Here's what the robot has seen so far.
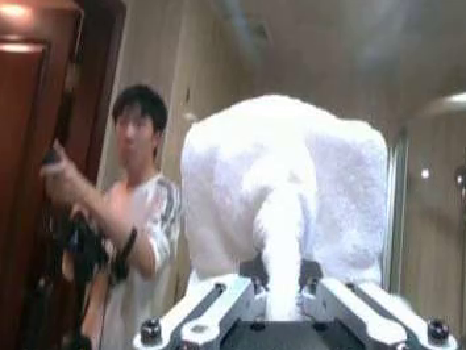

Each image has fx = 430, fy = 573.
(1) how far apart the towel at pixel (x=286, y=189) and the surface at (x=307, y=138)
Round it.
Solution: About 4cm
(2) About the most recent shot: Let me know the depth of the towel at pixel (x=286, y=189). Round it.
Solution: About 21cm
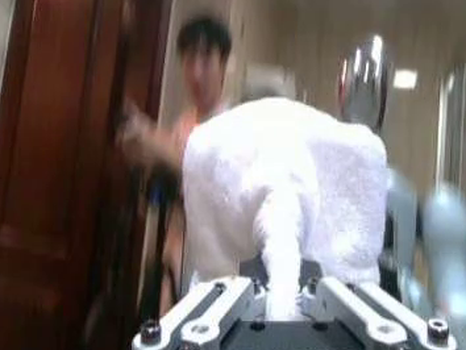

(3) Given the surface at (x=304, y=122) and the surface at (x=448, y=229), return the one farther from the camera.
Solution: The surface at (x=448, y=229)
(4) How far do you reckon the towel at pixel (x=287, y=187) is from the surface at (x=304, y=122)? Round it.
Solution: About 4cm
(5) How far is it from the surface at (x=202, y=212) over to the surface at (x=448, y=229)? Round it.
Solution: About 87cm
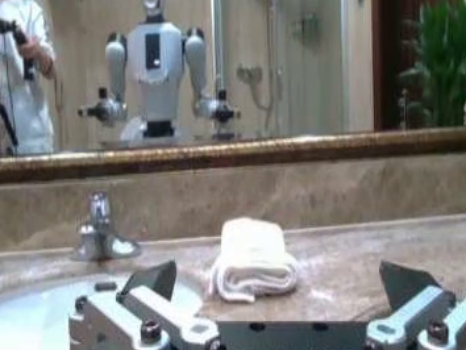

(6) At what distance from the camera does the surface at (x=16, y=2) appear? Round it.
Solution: About 204cm
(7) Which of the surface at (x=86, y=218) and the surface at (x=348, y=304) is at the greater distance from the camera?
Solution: The surface at (x=86, y=218)
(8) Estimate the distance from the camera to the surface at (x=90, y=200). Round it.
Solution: About 90cm
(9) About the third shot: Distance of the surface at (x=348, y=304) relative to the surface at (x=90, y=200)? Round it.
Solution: About 55cm
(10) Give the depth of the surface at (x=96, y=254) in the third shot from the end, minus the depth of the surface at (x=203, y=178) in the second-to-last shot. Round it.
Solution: 123cm
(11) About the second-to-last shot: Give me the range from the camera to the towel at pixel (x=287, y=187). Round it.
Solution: About 21cm
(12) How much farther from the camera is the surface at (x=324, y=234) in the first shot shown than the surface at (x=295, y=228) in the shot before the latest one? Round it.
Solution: 4cm
